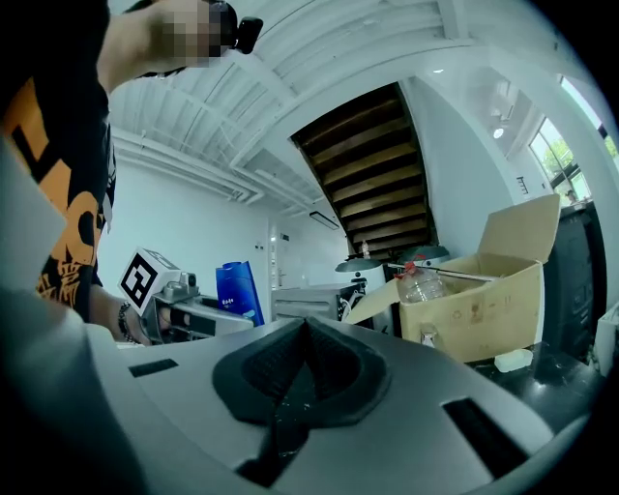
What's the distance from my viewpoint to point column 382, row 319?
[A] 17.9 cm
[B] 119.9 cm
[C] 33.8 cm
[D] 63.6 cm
[B] 119.9 cm
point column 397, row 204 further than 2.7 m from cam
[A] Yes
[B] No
[B] No
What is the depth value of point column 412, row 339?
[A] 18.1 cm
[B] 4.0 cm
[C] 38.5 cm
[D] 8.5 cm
[C] 38.5 cm
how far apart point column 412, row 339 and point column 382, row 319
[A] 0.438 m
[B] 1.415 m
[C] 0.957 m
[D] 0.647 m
[C] 0.957 m
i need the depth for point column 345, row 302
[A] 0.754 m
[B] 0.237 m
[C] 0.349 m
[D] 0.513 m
[A] 0.754 m
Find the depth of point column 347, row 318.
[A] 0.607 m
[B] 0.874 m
[A] 0.607 m
